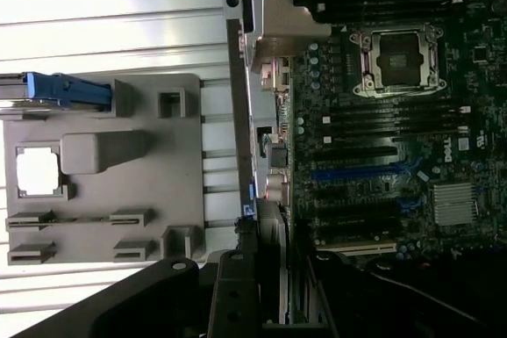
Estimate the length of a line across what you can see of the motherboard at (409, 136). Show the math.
Physical size ≈ 25.5 cm
Opposite edges: (396, 21), (423, 254)
Apparent size = sqrt((423 - 396)^2 + (254 - 21)^2) = 235 px
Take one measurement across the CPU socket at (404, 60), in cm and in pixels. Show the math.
Physical size ≈ 8.3 cm
Opposite edges: (360, 63), (437, 58)
Apparent size = sqrt((437 - 360)^2 + (63 - 58)^2) = 77 px
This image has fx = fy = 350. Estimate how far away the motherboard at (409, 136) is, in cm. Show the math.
Depth = focal length * physical size / apparent size = 350 * 25.5 / 235 = 38.0 cm
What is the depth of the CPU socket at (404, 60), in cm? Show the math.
Depth = focal length * physical size / apparent size = 350 * 8.3 / 77 = 37.7 cm
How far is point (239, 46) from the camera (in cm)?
36.0
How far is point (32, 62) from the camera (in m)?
0.385
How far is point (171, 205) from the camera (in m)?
0.386
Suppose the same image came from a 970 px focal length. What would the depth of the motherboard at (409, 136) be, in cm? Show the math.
Depth = focal length * physical size / apparent size = 970 * 25.5 / 235 = 105.3 cm
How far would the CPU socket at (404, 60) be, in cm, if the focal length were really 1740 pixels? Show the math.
Depth = focal length * physical size / apparent size = 1740 * 8.3 / 77 = 187.6 cm
